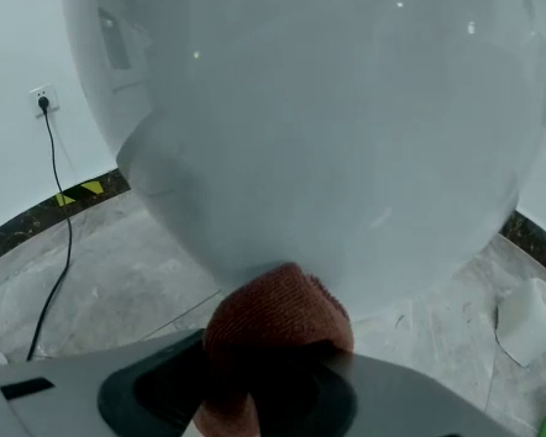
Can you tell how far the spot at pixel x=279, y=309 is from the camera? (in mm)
It's 71 millimetres away.
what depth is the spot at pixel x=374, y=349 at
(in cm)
Looks like 19.3 centimetres.
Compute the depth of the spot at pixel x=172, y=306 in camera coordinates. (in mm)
219 millimetres, roughly.
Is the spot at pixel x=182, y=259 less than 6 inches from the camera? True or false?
false
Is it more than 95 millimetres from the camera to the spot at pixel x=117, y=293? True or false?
true
